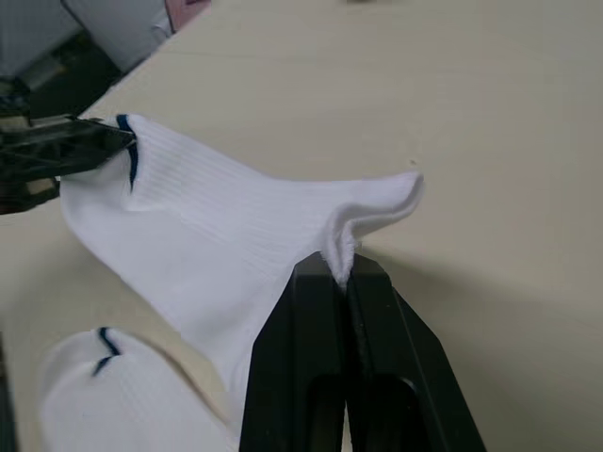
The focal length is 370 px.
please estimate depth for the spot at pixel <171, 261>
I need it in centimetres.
17.4 cm

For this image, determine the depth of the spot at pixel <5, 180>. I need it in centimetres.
20.5 cm

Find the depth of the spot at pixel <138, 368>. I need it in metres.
0.228 m

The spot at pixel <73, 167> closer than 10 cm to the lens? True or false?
false

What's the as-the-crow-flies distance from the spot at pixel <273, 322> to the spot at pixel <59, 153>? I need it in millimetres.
194 mm

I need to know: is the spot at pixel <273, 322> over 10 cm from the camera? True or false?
false

